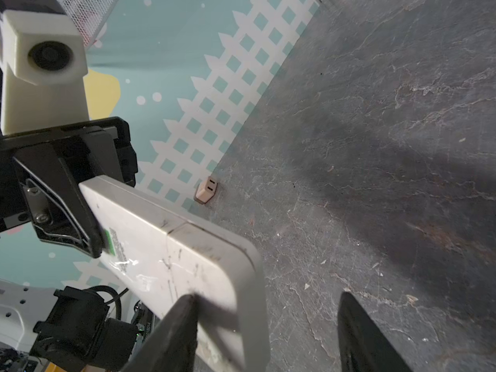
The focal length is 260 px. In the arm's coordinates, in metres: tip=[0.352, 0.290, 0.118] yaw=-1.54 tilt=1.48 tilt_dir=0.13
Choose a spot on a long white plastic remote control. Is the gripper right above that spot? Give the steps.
Long white plastic remote control: pixel (178, 258)
Where the gripper would land: (264, 312)
Offset right in the picture ≈ -0.013 m
Offset up in the picture ≈ 0.012 m
Picture right, in the arm's axes = (cos(yaw), sin(yaw)) = (cos(-1.54), sin(-1.54)) = (0.031, -1.000)
Picture up, in the arm's axes = (-sin(yaw), cos(yaw)) = (1.000, 0.031)
Move = offset right * picture right + offset up * picture up = -0.013 * (0.031, -1.000) + 0.012 * (1.000, 0.031) = (0.012, 0.013) m
Target = tip + move = (0.352, 0.290) + (0.012, 0.013) = (0.364, 0.303) m
Length of the move = sqrt(0.012^2 + 0.013^2) = 0.018 m
Lined up (within 0.02 m)? 0.018 < 0.02, so yes
